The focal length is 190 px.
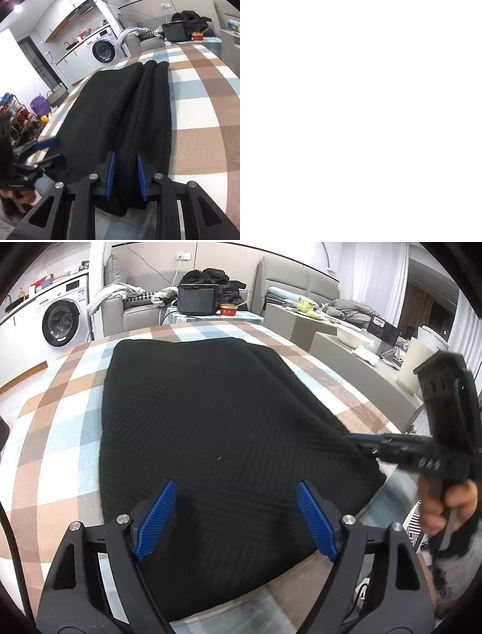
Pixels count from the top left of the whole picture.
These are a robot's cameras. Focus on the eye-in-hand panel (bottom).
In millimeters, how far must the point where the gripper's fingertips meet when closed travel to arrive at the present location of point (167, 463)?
70

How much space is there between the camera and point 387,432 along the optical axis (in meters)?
0.274

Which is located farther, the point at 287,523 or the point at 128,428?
the point at 128,428

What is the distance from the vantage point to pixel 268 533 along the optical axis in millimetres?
142

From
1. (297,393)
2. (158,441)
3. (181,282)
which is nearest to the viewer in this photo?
(158,441)

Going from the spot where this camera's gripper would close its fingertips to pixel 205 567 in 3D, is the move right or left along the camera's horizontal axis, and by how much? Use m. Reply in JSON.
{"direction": "left", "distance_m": 0.024}

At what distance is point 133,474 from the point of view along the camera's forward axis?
0.148 metres

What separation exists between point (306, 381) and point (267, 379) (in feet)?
0.456

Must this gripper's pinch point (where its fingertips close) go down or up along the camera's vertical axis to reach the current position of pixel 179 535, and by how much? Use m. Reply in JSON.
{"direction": "down", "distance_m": 0.049}

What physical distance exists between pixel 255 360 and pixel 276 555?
0.924ft

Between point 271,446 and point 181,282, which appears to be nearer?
point 271,446

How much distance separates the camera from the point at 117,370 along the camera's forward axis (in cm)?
24.5

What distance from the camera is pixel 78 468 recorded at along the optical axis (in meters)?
0.154

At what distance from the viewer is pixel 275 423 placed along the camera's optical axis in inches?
8.40

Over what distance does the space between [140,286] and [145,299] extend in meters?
0.669

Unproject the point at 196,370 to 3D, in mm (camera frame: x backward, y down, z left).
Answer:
(-268, -92, 59)

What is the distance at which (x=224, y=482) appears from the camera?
0.158 metres

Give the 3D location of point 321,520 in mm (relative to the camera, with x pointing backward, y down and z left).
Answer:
(-78, 45, -43)

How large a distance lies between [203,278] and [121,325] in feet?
3.782

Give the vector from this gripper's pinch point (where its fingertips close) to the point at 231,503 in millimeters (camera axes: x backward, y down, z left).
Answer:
(-21, 28, 3)

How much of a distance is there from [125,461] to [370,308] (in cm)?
324.7

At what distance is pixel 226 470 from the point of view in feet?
0.546

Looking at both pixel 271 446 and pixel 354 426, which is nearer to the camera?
pixel 271 446

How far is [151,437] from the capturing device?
17.7 centimetres

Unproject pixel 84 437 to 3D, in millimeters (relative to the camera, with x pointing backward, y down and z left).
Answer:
(-184, 9, 199)

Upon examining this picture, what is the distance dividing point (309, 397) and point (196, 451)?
18.2cm

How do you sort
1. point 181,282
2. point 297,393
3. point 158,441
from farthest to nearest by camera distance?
point 181,282 > point 297,393 > point 158,441
